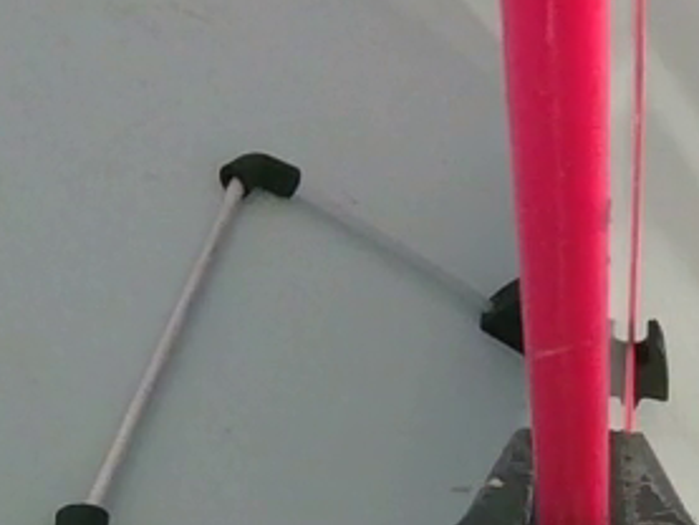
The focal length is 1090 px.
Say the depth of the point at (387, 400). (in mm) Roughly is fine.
Roughly 333 millimetres.
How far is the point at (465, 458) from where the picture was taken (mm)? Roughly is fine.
Roughly 335 millimetres.
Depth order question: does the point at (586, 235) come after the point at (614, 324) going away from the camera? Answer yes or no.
No.
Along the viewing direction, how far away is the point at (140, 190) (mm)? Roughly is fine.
Roughly 331 millimetres.
